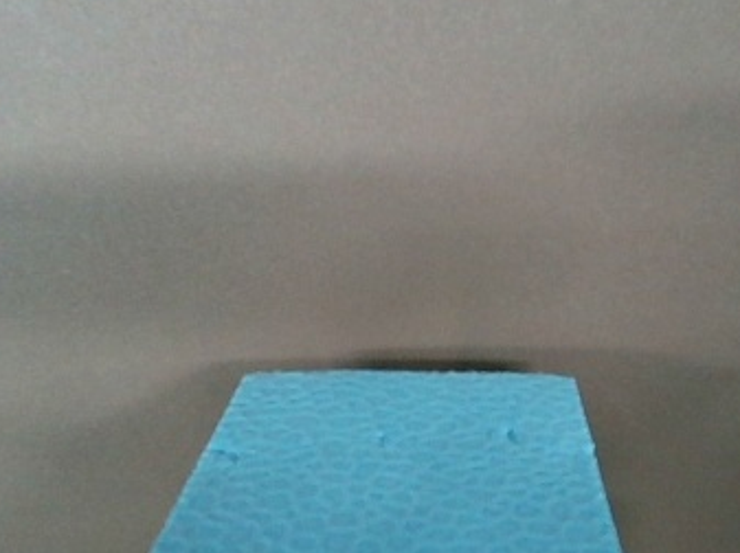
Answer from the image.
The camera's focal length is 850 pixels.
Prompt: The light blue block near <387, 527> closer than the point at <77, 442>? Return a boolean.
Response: True

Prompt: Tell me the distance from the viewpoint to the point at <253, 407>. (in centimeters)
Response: Roughly 13.9 centimeters.

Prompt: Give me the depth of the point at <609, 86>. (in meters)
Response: Roughly 0.153 meters.

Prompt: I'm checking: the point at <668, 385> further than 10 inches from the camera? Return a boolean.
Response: False

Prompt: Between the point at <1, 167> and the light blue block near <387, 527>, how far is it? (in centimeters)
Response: Roughly 10.9 centimeters.

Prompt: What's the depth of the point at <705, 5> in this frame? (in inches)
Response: Roughly 5.8 inches.

